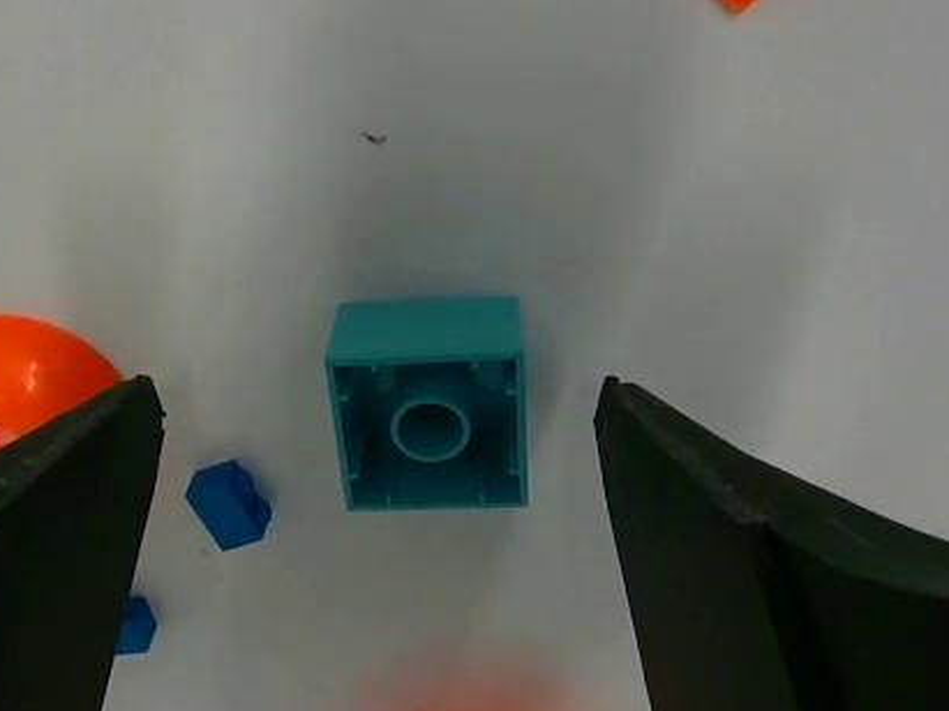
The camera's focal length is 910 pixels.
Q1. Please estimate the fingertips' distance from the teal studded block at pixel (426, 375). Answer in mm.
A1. The fingertips are 10 mm from the teal studded block at pixel (426, 375).

